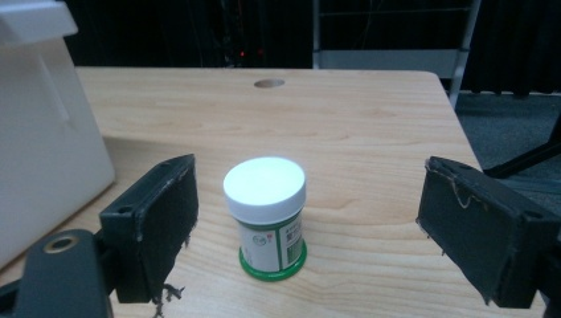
The length of the small jar located at (265, 180) is what, in m? Roughly is fine.
Answer:
about 0.07 m
How wide is the small jar located at (265, 180) where the fingers would close on it, in m? Roughly is fine.
Answer:
about 0.03 m
